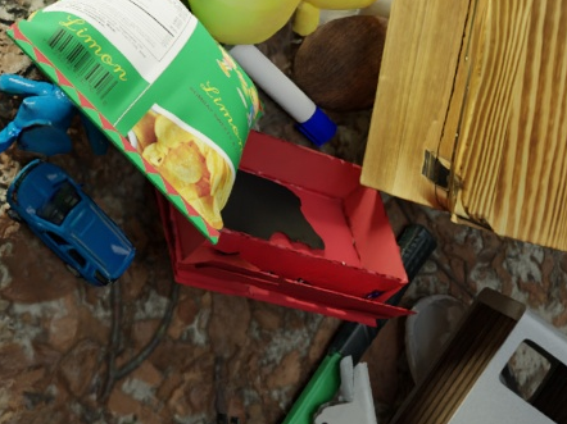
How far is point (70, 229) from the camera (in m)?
0.912
